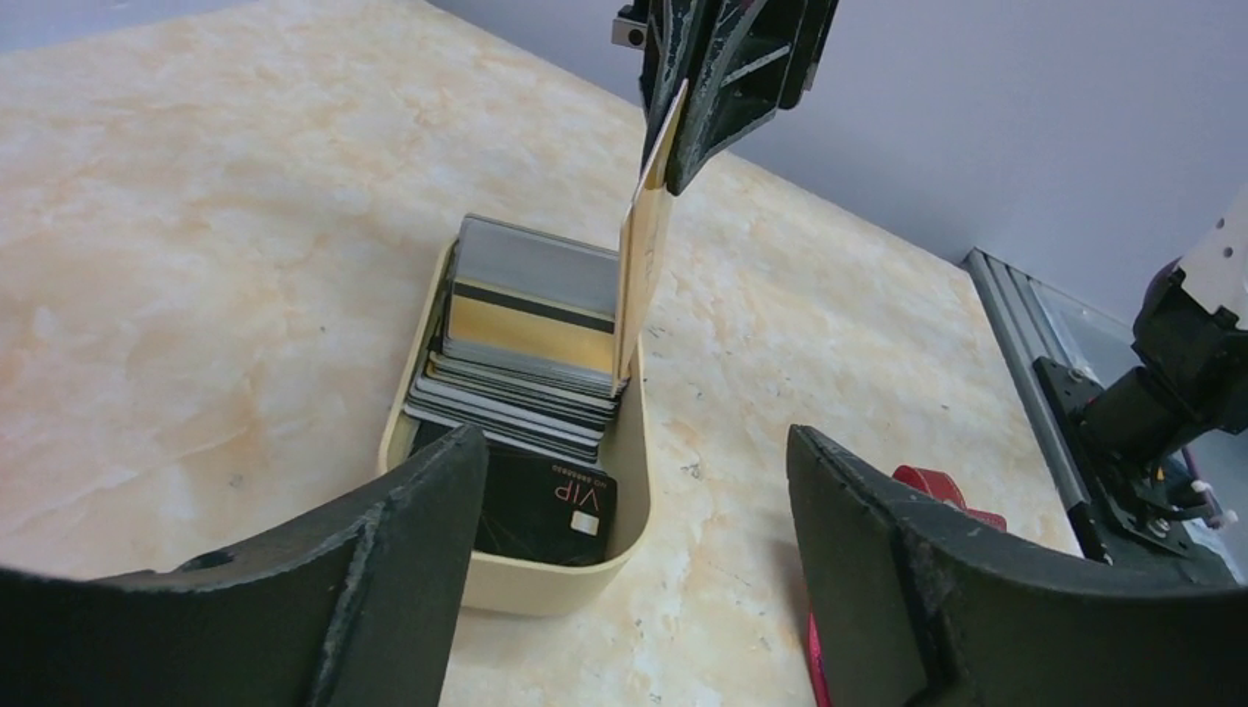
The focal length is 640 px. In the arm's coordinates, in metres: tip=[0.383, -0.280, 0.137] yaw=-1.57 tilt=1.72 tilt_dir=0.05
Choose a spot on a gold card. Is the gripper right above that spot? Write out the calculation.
Gold card: pixel (643, 231)
Spot straight below the gripper: (526, 658)
Offset right in the image ≈ -0.002 m
Offset up in the image ≈ 0.070 m
Image right, in the arm's axes = (cos(yaw), sin(yaw)) = (cos(-1.57), sin(-1.57)) = (0.001, -1.000)
Image up, in the arm's axes = (-sin(yaw), cos(yaw)) = (1.000, 0.001)
Move = offset right × image right + offset up × image up = -0.002 × (0.001, -1.000) + 0.070 × (1.000, 0.001) = (0.070, 0.002) m
Goal = tip + move = (0.383, -0.280) + (0.070, 0.002) = (0.453, -0.278) m
Length of the move = √(0.070² + 0.002²) = 0.070 m
Lined up (within 0.02 m)? 0.070 ≥ 0.02, so no
